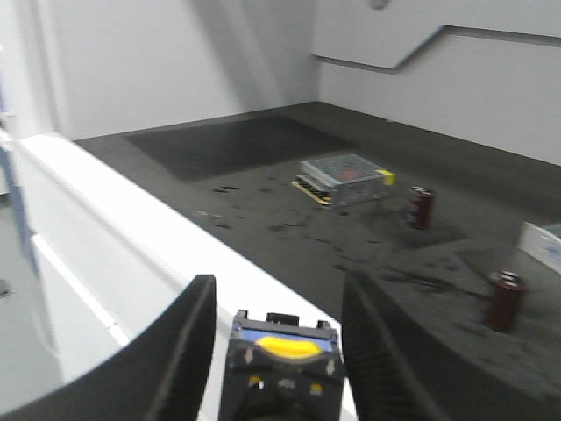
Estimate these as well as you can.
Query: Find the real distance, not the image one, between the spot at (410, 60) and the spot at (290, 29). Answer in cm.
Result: 31.6
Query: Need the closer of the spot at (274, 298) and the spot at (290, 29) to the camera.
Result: spot at (274, 298)
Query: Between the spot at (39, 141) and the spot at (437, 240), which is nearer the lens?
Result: spot at (437, 240)
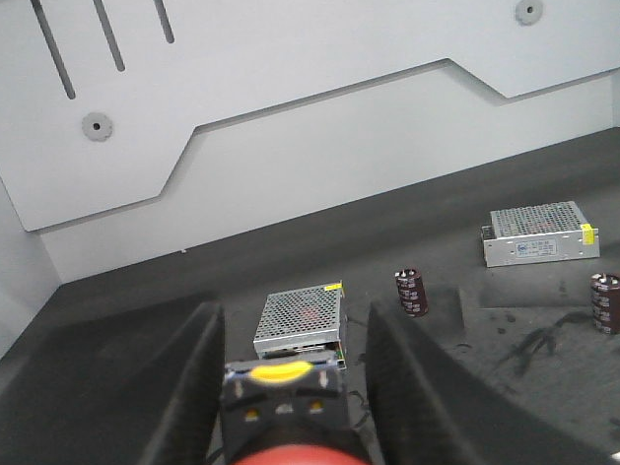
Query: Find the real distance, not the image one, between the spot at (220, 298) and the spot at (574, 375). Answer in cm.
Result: 48.0
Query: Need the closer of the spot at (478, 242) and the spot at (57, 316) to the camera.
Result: spot at (478, 242)
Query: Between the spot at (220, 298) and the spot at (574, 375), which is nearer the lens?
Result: spot at (574, 375)
